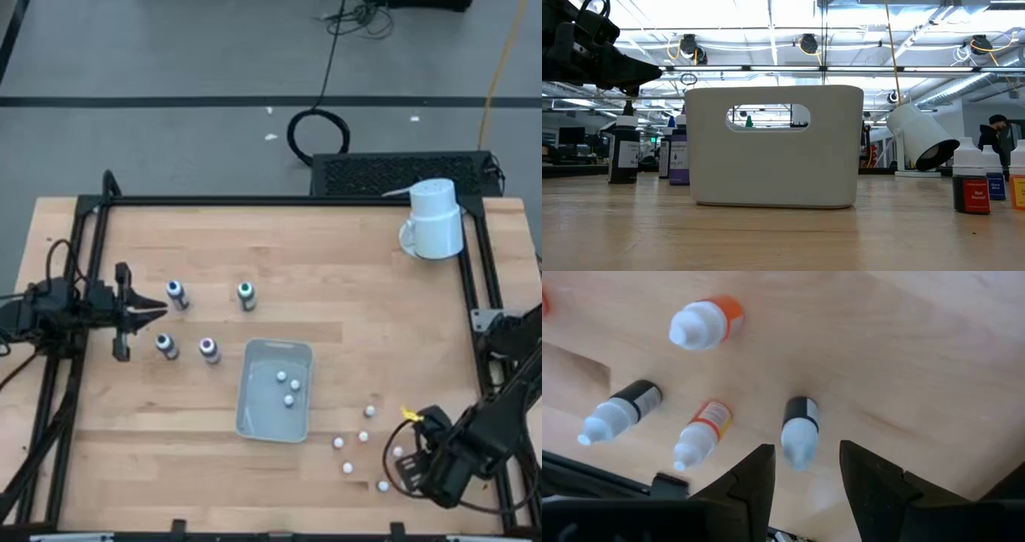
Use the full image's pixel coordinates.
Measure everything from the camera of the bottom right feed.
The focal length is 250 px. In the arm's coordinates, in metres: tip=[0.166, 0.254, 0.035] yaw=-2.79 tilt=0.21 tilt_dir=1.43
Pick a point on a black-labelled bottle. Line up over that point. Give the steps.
Black-labelled bottle: at (800, 428)
Going straight down, the gripper lands at: (808, 449)
Error right in the image ~ -0.005 m
Error up in the image ~ 0.008 m
Image right, in the arm's axes = (cos(yaw), sin(yaw)) = (cos(-2.79), sin(-2.79)) = (-0.939, -0.344)
Image up, in the arm's axes = (-sin(yaw), cos(yaw)) = (0.344, -0.939)
Move = error right * image right + error up * image up = -0.005 * (-0.939, -0.344) + 0.008 * (0.344, -0.939) = (0.007, -0.006) m
Target = tip + move = (0.166, 0.254) + (0.007, -0.006) = (0.173, 0.248) m
Distance to move = sqrt(0.007**2 + (-0.006)**2) = 0.009 m
Already lined up (within 0.02 m)? 0.009 < 0.02, so yes
